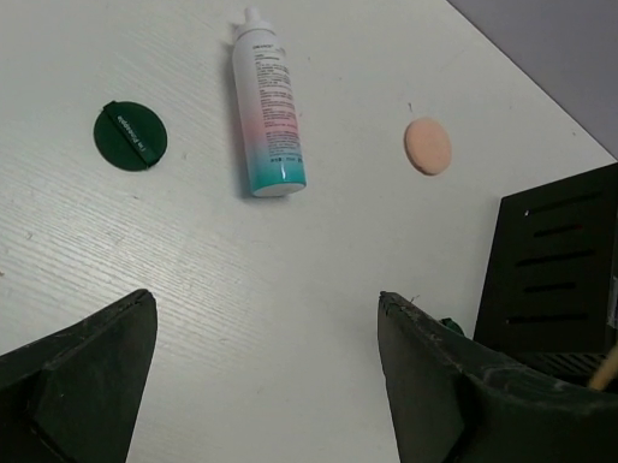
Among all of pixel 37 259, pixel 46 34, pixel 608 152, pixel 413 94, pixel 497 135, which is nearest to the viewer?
pixel 37 259

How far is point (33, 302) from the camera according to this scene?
28.8cm

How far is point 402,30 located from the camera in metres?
0.526

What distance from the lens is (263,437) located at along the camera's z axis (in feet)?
1.151

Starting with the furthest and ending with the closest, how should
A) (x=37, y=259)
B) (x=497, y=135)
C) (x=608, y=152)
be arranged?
(x=608, y=152), (x=497, y=135), (x=37, y=259)

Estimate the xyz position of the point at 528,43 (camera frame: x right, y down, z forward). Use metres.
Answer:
(0.269, -0.231, 0.601)

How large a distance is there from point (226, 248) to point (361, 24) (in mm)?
285

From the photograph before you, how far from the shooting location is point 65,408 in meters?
0.085

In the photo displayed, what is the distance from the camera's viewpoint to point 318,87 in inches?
17.62

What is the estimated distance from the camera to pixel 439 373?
0.089m

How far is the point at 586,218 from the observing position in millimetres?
451

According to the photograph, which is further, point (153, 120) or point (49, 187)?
point (153, 120)

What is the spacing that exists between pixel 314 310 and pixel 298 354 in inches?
1.52

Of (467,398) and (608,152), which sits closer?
(467,398)

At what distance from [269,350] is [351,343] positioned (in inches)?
3.15

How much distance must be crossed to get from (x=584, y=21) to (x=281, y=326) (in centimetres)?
49.1

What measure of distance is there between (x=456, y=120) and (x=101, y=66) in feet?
1.234

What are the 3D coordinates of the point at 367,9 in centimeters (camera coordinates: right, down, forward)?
(6.0, -23.2, 50.4)

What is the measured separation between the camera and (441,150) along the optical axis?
50.8 cm

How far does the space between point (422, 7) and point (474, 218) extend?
0.247 m

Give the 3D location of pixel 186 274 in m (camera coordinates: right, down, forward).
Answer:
(-0.091, 0.032, 0.346)

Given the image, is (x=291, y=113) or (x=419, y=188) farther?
(x=419, y=188)

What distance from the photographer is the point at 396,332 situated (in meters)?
0.124
